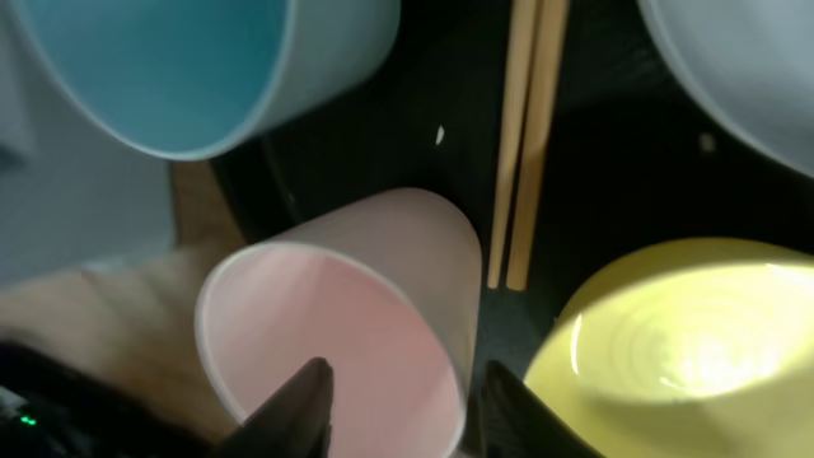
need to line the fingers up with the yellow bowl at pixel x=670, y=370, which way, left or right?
right

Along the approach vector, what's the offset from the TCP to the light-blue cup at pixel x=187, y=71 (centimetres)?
about 5 cm

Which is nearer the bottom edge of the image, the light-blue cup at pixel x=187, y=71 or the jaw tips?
the jaw tips

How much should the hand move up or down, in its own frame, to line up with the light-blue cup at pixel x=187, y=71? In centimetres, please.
6 cm up

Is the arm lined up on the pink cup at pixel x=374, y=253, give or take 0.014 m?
no

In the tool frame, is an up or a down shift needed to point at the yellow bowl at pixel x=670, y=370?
down

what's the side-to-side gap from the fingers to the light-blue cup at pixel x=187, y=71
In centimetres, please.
6 cm to the left

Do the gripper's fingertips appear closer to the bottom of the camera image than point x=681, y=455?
no

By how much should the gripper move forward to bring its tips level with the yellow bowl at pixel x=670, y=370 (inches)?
about 2 in

